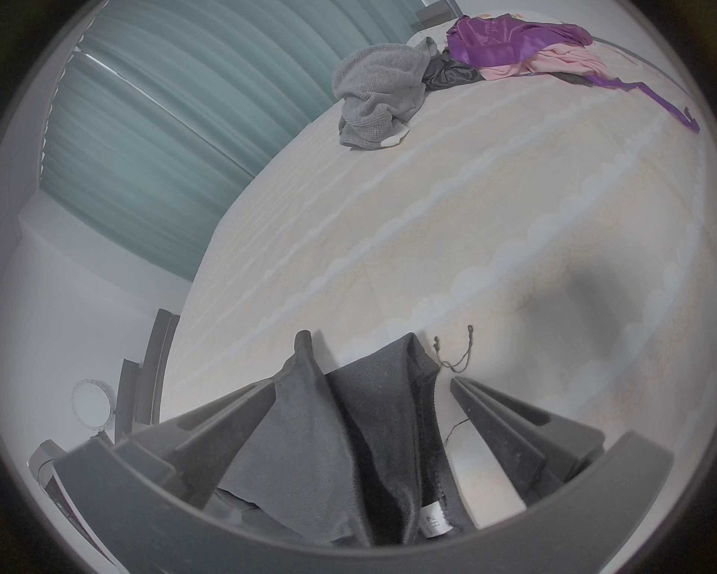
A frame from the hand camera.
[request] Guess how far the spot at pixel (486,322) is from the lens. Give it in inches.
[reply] 3.4 in, roughly.
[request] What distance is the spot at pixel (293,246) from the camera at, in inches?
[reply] Around 9.3 in.
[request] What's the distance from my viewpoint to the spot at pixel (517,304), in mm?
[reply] Close to 80 mm.
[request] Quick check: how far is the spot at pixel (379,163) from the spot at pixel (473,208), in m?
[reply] Straight line: 0.139 m.
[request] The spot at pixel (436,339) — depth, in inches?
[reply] Approximately 3.9 in.
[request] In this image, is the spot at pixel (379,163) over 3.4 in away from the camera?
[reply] Yes
